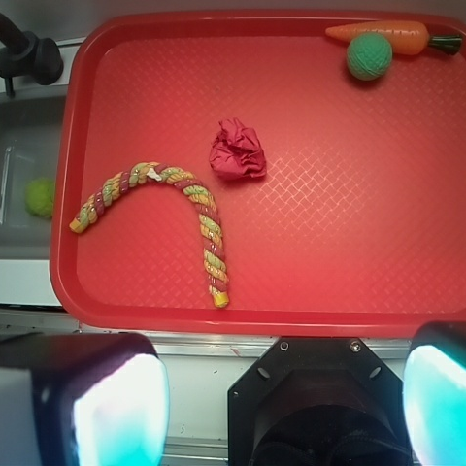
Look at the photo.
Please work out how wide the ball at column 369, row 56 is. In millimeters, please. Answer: Something like 42mm.
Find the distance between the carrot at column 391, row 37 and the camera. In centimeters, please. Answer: About 29.0cm.
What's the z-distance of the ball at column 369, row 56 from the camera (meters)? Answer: That's 0.283m.
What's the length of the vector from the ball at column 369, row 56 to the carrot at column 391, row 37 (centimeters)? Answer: Just about 3.5cm.
